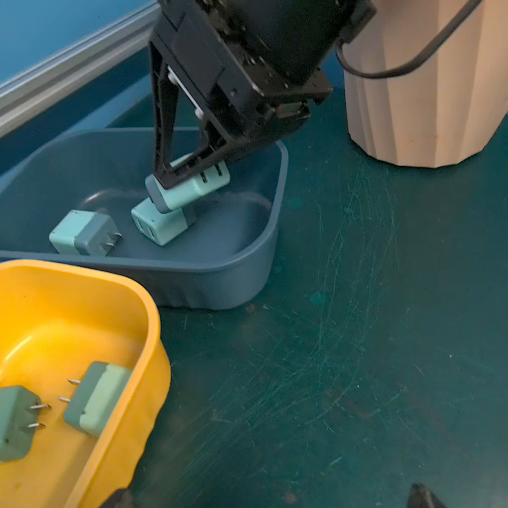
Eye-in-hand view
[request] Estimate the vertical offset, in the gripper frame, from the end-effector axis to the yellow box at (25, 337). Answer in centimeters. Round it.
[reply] The gripper should go 6 cm down.
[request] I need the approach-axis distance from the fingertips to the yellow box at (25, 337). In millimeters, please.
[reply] 153 mm in the pointing direction.
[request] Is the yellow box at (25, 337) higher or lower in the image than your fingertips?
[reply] The yellow box at (25, 337) is higher in the image.
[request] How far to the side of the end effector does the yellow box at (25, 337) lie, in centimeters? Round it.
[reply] Roughly 18 cm to the left.
